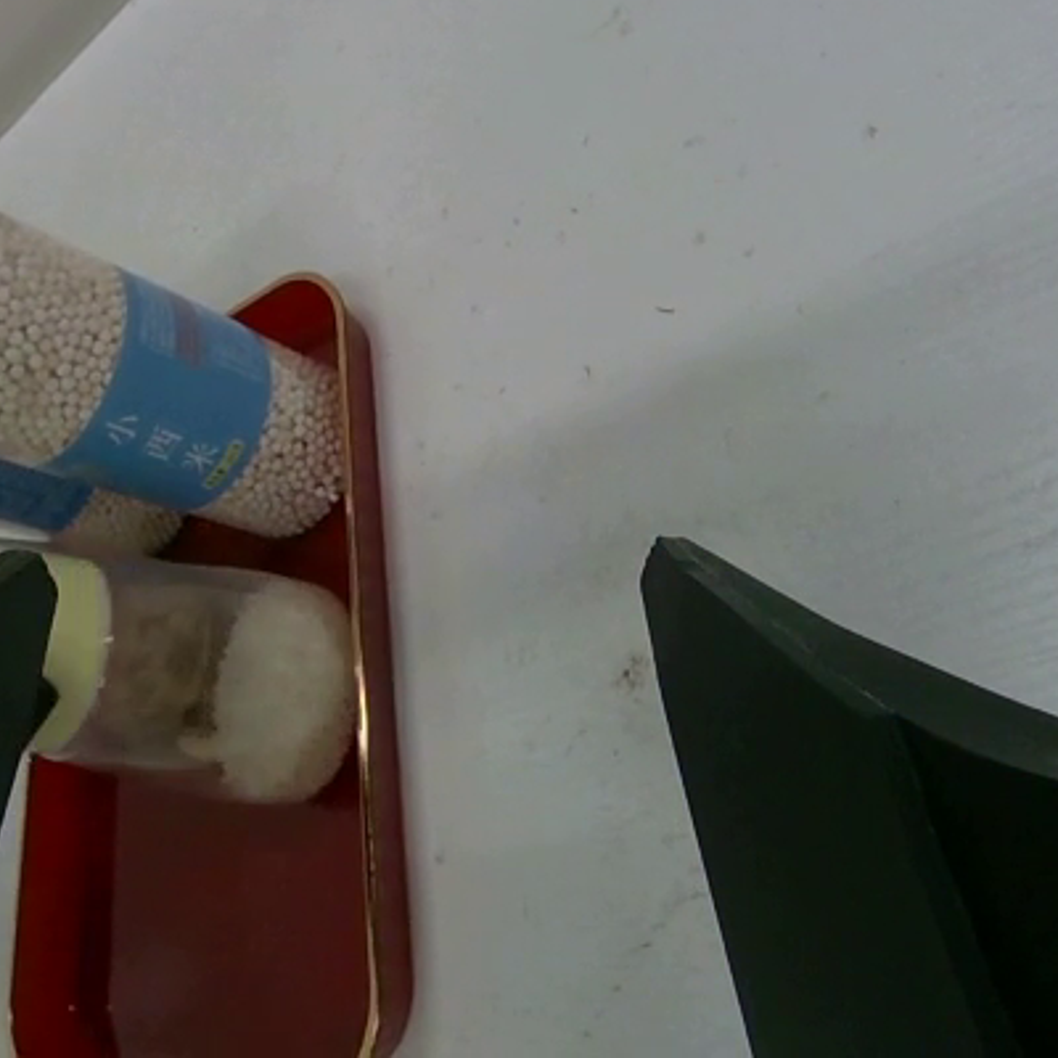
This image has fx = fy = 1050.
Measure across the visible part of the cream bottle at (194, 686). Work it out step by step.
True size: about 5.9 cm
Edge pixels: (183, 786), (207, 570)
Apparent size = sqrt((207 - 183)^2 + (786 - 570)^2) = 217 px
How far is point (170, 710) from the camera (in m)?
0.257
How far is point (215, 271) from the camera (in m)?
0.418
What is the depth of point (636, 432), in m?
0.259
